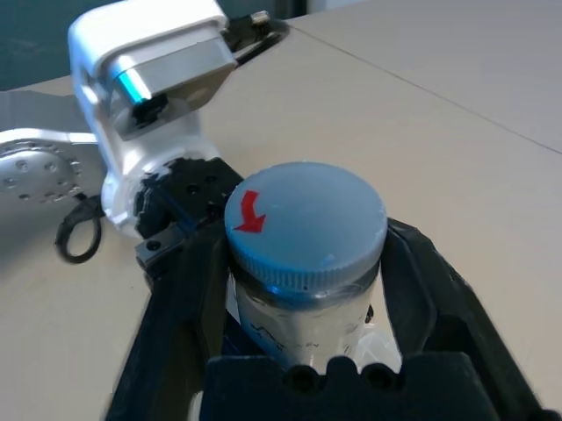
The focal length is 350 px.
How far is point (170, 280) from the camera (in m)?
0.09
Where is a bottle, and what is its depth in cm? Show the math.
Location: (305, 223)
Opposite edges: (231, 250), (374, 280)
Size in pixels = sqrt((374 - 231)**2 + (280 - 250)**2) = 146 px
True size ~ 5.0 cm
Distance = focal length * true size / size in pixels = 350 * 5.0 / 146 = 12.0 cm
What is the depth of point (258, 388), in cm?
6.0
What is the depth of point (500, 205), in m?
0.36
